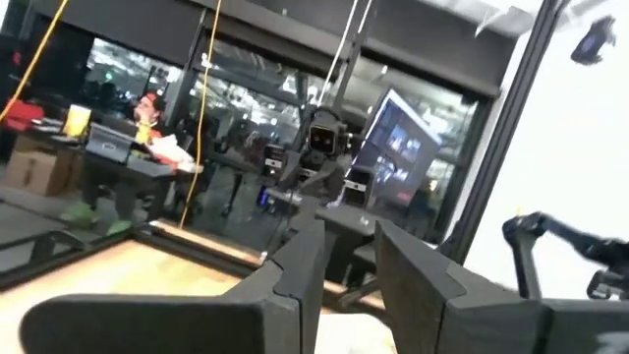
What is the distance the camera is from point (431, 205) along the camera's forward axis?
323.8cm

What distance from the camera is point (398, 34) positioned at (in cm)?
299.9

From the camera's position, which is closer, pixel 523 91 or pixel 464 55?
pixel 523 91

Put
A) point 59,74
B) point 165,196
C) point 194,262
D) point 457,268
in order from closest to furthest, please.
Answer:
point 457,268
point 194,262
point 165,196
point 59,74

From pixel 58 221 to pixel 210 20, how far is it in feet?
7.176

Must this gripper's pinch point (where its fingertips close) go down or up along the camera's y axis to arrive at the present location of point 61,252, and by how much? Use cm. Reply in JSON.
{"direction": "down", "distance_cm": 10.4}

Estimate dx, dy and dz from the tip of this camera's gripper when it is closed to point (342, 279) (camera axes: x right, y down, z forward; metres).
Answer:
(0.084, 0.354, 1.081)

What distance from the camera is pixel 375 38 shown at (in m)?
2.987

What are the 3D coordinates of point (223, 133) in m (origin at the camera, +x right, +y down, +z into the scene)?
(-0.950, -0.475, 3.223)

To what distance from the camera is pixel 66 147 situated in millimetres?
1760

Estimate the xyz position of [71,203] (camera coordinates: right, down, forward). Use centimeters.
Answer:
(-225.0, 20.9, 287.8)

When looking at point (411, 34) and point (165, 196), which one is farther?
point (411, 34)

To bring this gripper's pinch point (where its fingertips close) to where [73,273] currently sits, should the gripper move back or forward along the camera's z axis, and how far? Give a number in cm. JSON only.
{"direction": "forward", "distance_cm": 40.3}

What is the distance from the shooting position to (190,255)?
29.09 inches

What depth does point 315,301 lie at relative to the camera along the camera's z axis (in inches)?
3.24

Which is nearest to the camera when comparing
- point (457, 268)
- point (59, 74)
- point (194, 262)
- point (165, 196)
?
point (457, 268)

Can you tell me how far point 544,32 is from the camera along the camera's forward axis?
0.771 meters

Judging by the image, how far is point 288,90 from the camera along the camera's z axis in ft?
10.562

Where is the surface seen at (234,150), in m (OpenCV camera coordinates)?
(-0.847, -0.298, 3.253)

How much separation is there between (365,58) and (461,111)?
109.6 centimetres

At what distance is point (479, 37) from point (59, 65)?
399.5cm

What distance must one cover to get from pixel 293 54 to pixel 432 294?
10.555 feet

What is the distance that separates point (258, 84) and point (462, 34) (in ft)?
6.676

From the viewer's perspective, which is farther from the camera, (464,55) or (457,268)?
(464,55)

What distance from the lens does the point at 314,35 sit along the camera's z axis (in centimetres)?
296.5

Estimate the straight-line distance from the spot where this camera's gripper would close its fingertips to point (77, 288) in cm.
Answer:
54.1

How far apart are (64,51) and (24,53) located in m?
1.337
